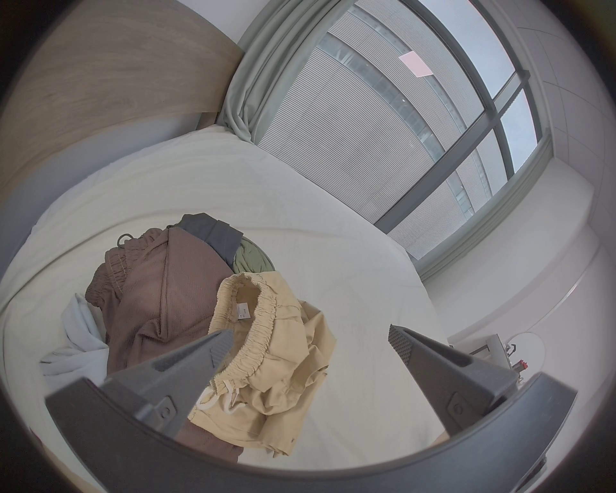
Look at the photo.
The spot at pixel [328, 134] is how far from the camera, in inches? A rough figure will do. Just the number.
40
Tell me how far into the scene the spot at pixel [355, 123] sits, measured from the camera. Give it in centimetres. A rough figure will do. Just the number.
97
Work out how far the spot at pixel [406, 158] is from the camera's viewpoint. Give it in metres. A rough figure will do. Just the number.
1.14
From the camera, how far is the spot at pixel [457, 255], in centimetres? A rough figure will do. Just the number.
150
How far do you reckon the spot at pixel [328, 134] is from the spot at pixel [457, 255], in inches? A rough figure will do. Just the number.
73
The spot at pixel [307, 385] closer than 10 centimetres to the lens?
nope
